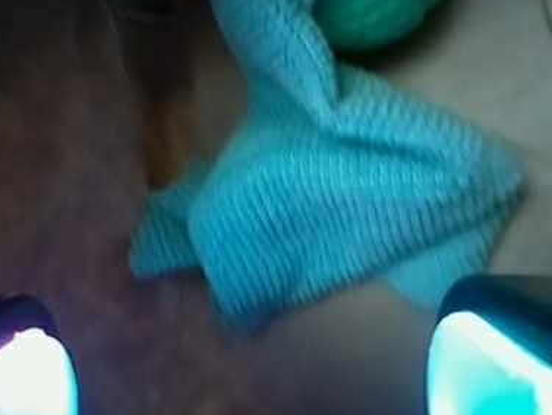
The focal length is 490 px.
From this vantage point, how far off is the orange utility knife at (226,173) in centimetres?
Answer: This photo doesn't show any orange utility knife.
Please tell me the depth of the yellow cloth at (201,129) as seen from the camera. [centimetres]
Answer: This image doesn't seem to have a yellow cloth in it.
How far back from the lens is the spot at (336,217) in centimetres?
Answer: Roughly 10.0 centimetres.
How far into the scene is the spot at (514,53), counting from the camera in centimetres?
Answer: The spot at (514,53) sits about 10.5 centimetres away.
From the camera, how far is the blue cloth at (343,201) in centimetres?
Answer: Its depth is about 9.7 centimetres.
